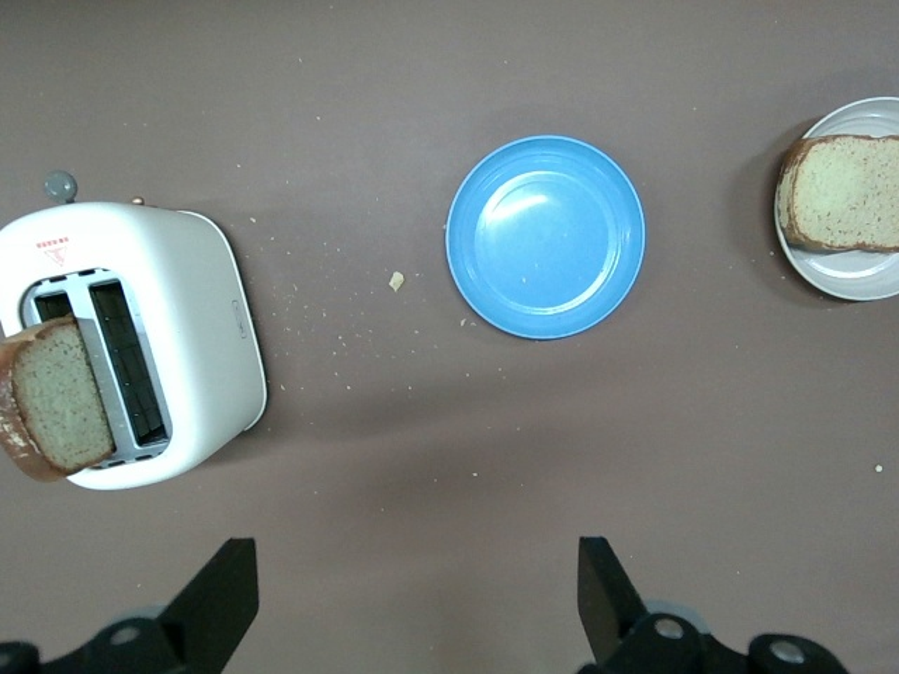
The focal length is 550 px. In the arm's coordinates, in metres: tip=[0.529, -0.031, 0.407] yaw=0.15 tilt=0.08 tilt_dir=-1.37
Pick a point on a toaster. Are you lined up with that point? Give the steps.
Toaster: pixel (145, 277)
Spot straight below the gripper: (442, 334)
Error right in the image ~ -0.215 m
Error up in the image ~ 0.074 m
Image right, in the arm's axes = (cos(yaw), sin(yaw)) = (cos(0.15), sin(0.15)) = (0.989, 0.149)
Image up, in the arm's axes = (-sin(yaw), cos(yaw)) = (-0.149, 0.989)
Move = error right * image right + error up * image up = -0.215 * (0.989, 0.149) + 0.074 * (-0.149, 0.989) = (-0.224, 0.041) m
Target = tip + move = (0.529, -0.031) + (-0.224, 0.041) = (0.305, 0.010) m
Distance to move = sqrt((-0.224)**2 + 0.041**2) = 0.228 m
Lined up (within 0.02 m)? 0.228 >= 0.02, so no
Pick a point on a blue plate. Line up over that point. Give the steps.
Blue plate: pixel (544, 225)
Spot straight below the gripper: (442, 334)
Error right in the image ~ 0.107 m
Error up in the image ~ 0.109 m
Image right, in the arm's axes = (cos(yaw), sin(yaw)) = (cos(0.15), sin(0.15)) = (0.989, 0.149)
Image up, in the arm's axes = (-sin(yaw), cos(yaw)) = (-0.149, 0.989)
Move = error right * image right + error up * image up = 0.107 * (0.989, 0.149) + 0.109 * (-0.149, 0.989) = (0.090, 0.124) m
Target = tip + move = (0.529, -0.031) + (0.090, 0.124) = (0.619, 0.093) m
Distance to move = sqrt(0.090**2 + 0.124**2) = 0.153 m
Lined up before the move (within 0.02 m)? 0.153 >= 0.02, so no
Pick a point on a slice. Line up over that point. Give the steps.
Slice: pixel (54, 427)
Spot straight below the gripper: (442, 334)
Error right in the image ~ -0.261 m
Error up in the image ~ -0.024 m
Image right, in the arm's axes = (cos(yaw), sin(yaw)) = (cos(0.15), sin(0.15)) = (0.989, 0.149)
Image up, in the arm's axes = (-sin(yaw), cos(yaw)) = (-0.149, 0.989)
Move = error right * image right + error up * image up = -0.261 * (0.989, 0.149) + (-0.024) * (-0.149, 0.989) = (-0.255, -0.063) m
Target = tip + move = (0.529, -0.031) + (-0.255, -0.063) = (0.274, -0.094) m
Distance to move = sqrt((-0.255)**2 + (-0.063)**2) = 0.263 m
Lined up before the move (within 0.02 m)? 0.263 >= 0.02, so no
